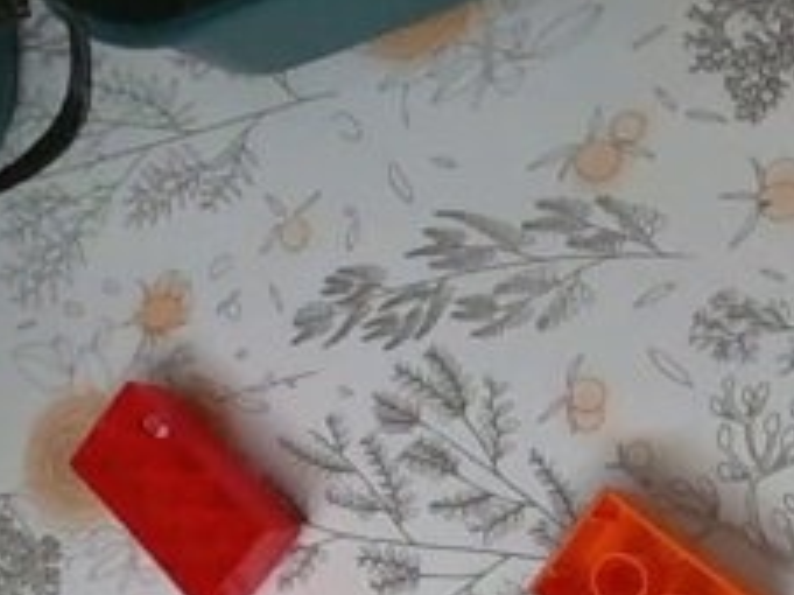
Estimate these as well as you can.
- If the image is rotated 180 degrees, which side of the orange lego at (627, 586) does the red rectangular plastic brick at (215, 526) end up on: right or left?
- Right
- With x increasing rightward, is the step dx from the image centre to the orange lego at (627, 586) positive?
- Yes
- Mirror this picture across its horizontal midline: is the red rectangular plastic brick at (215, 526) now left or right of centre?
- Left
